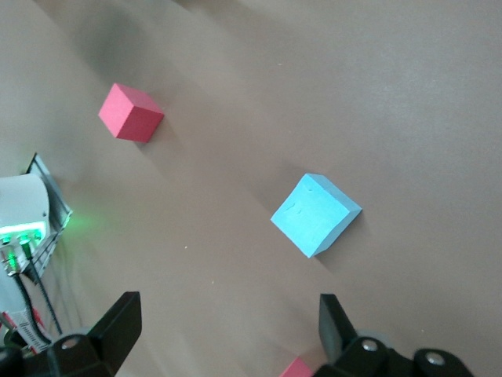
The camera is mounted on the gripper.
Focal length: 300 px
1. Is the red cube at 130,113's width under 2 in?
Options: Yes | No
No
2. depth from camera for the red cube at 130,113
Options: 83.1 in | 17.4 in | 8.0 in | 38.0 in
17.4 in
